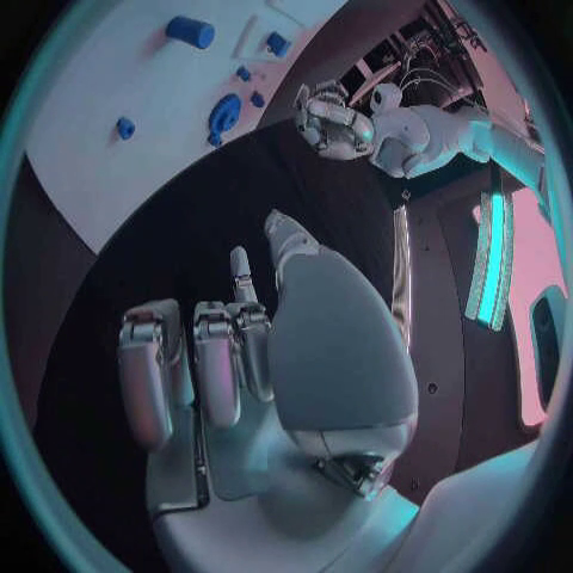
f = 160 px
The point at [176, 146] is at a depth of 0.163 m.
The camera is separated from the point at [158, 170] by 0.164 m.
From the lens, the point at [315, 232] is about 0.906 m away.
Seen from the camera, the point at [202, 123] lies at a depth of 0.174 m.
